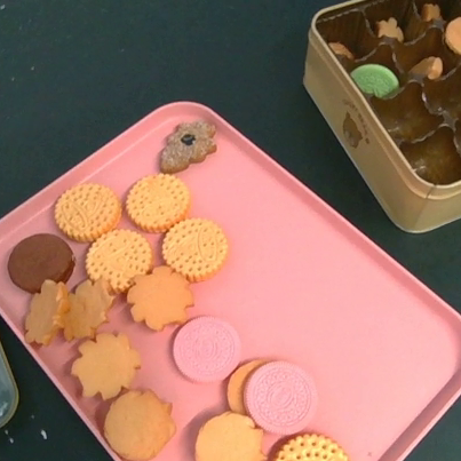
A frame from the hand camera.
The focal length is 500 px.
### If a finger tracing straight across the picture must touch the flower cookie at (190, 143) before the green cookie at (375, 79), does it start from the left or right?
left

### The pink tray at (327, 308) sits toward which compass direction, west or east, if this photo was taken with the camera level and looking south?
west

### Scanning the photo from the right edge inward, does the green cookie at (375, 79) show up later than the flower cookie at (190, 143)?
no

